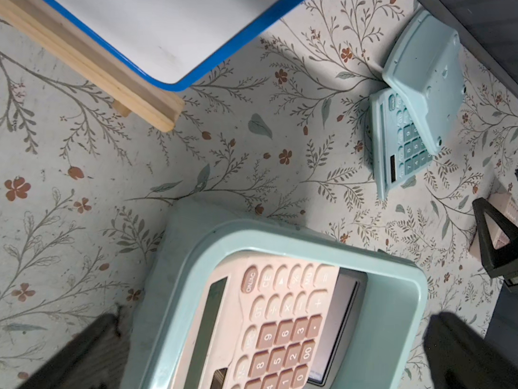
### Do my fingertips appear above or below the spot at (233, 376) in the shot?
above

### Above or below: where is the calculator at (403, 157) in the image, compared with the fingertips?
above

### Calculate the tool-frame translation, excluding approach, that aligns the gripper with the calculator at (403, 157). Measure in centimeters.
right: 16.8 centimeters, then down: 10.5 centimeters

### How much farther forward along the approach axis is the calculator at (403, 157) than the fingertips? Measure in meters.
0.295 meters

